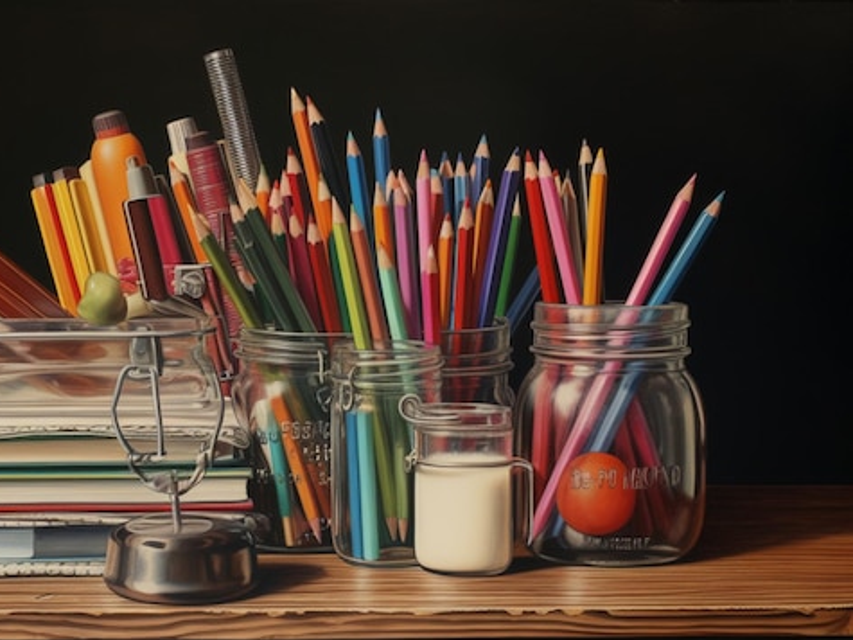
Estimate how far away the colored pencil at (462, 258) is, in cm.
133.6
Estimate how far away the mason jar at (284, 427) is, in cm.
134.2
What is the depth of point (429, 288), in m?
1.322
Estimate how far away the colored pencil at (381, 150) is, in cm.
135.4
